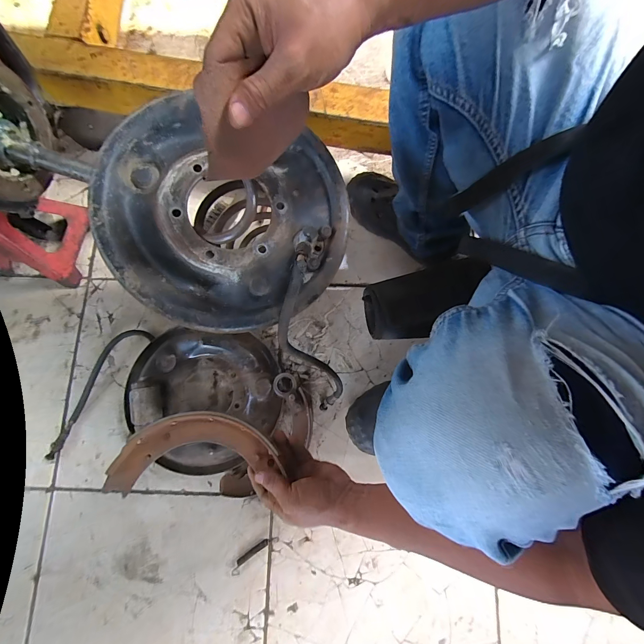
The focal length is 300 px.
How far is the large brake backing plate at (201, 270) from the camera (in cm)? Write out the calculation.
Edges: (87, 207), (348, 207)
Physical size across the view ≈ 28.4 cm
Size in the image = 348 − 87 = 261 px
Depth = focal length × physical size / size in the image = 300 × 28.4 / 261 = 32.6 cm
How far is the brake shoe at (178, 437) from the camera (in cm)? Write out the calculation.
Edges: (106, 474), (277, 449)
Physical size across the view ≈ 21.9 cm
Size in the image = √((277 − 106)² + (474 − 449)²) = 173 px
Depth = focal length × physical size / size in the image = 300 × 21.9 / 173 = 38.0 cm
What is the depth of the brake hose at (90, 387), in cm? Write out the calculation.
Edges: (149, 332), (44, 457)
Physical size across the view ≈ 30.5 cm
Size in the image = √((149 − 44)² + (457 − 332)²) = 163 px
Depth = focal length × physical size / size in the image = 300 × 30.5 / 163 = 56.1 cm
